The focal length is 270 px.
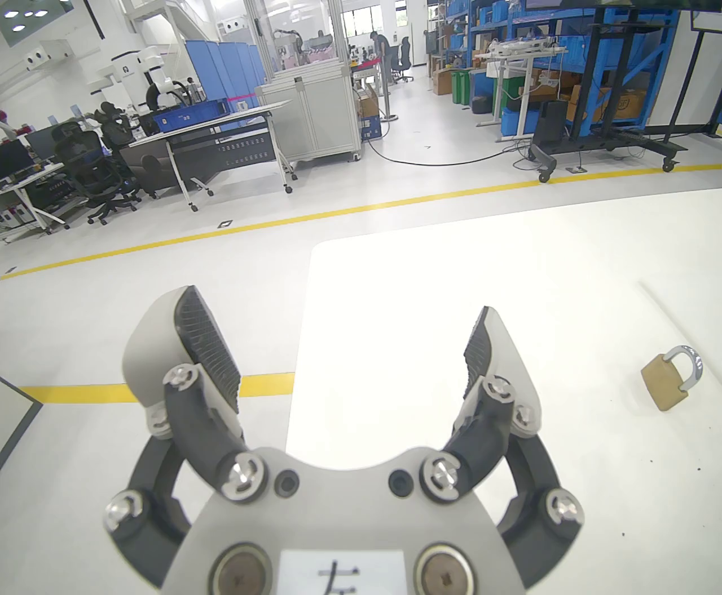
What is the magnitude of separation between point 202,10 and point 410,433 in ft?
27.99

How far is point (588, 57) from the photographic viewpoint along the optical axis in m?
1.51

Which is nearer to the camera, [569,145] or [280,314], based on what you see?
[280,314]

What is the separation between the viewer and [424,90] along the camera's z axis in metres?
4.60

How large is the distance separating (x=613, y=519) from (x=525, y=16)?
4.21 metres

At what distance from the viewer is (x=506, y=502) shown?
8.40 inches

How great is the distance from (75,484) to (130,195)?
146.32 inches

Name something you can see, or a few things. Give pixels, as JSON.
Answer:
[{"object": "padlock", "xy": [668, 379]}]

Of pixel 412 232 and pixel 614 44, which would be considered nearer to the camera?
pixel 412 232

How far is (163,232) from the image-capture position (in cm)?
247.4

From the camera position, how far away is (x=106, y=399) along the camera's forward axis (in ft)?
4.17

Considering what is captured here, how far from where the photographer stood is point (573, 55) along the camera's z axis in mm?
1833

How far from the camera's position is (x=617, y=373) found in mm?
264

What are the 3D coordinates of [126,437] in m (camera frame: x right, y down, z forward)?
(-0.984, 0.610, 1.120)

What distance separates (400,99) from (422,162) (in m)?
2.92

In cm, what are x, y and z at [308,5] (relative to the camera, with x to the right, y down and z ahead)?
(-38.6, -267.2, 227.4)

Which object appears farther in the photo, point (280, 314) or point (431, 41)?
point (431, 41)

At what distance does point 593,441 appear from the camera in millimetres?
230
